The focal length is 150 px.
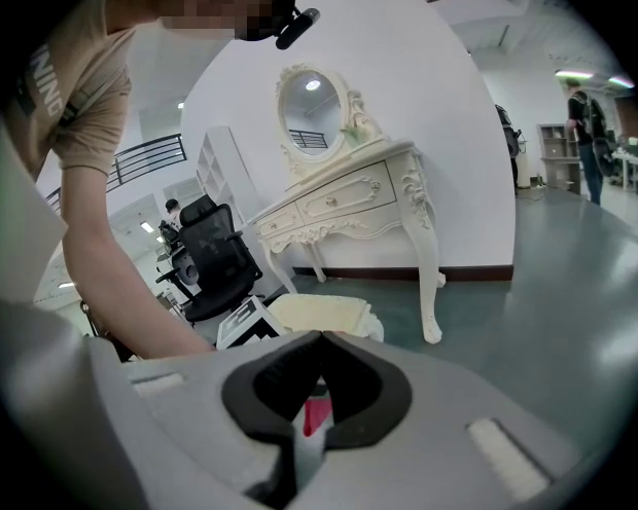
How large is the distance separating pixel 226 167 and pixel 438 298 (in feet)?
7.03

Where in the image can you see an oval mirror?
(313, 110)

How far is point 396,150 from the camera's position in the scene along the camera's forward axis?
34.1 centimetres

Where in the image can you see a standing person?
(583, 115)

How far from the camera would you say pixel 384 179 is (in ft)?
1.34

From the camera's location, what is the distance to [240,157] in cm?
146.5

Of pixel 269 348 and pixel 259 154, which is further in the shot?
pixel 259 154

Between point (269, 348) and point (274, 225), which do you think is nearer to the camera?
point (269, 348)

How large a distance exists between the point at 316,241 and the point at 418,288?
730 mm

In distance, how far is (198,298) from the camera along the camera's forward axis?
3.411 ft

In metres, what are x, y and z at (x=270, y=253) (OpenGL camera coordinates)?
(-0.341, 0.011, -1.055)

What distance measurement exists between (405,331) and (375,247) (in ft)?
1.90

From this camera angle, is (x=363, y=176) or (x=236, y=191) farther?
(x=236, y=191)

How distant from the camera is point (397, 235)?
0.90m

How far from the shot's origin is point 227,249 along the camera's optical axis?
1.24m

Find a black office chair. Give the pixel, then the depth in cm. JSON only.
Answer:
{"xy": [214, 259], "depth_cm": 121.4}

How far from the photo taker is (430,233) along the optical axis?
39.6 centimetres

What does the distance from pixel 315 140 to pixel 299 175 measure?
0.27 m

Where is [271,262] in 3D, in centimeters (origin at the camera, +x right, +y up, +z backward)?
(-34.4, -5.6, -109.0)

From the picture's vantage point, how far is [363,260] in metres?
1.17

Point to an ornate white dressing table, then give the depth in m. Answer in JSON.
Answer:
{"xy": [342, 214], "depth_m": 0.543}
